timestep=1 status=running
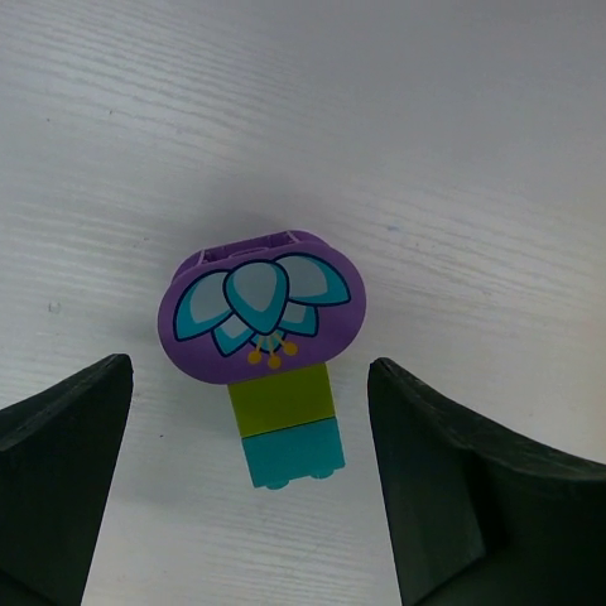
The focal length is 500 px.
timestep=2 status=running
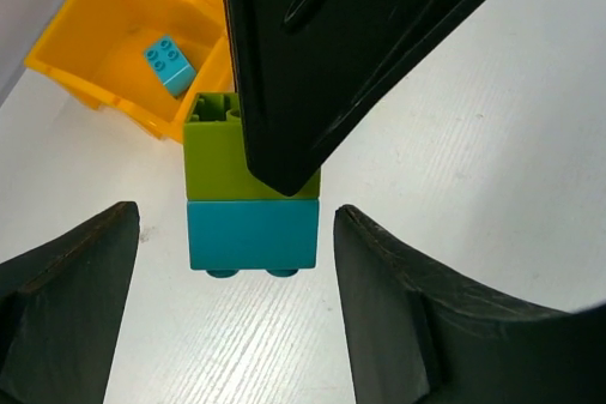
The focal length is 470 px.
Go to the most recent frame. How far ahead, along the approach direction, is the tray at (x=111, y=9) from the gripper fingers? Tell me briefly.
About 349mm along the axis.

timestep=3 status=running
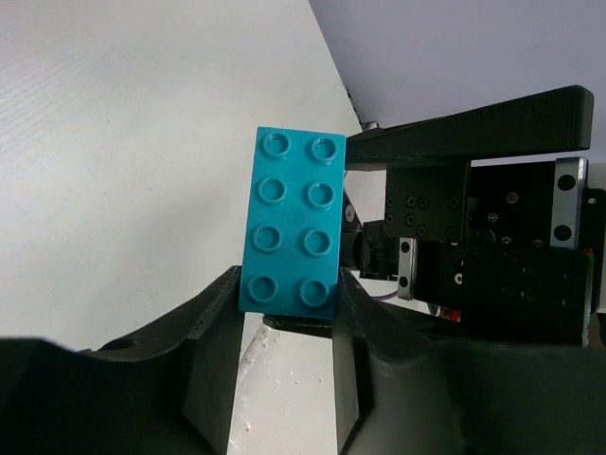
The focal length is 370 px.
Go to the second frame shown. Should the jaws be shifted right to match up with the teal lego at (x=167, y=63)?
No.

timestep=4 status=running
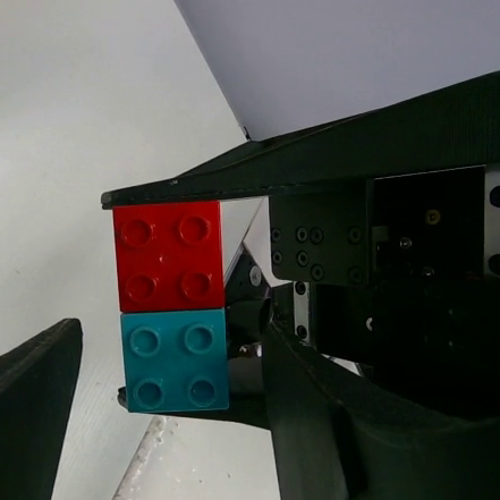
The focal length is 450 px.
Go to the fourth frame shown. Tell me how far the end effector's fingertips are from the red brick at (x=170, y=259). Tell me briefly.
I estimate 29mm.

